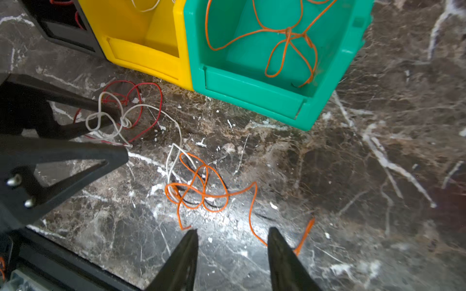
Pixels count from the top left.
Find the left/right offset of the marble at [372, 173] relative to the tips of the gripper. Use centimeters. 13.5 centimeters to the right
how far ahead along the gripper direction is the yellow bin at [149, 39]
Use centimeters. approximately 19.1 centimeters
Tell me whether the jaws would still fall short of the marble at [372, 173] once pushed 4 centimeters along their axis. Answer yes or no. yes
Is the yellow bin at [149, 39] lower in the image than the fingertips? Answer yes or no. no
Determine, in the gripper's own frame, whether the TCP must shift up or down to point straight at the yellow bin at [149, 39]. up
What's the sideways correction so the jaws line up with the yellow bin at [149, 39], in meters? 0.113 meters to the left
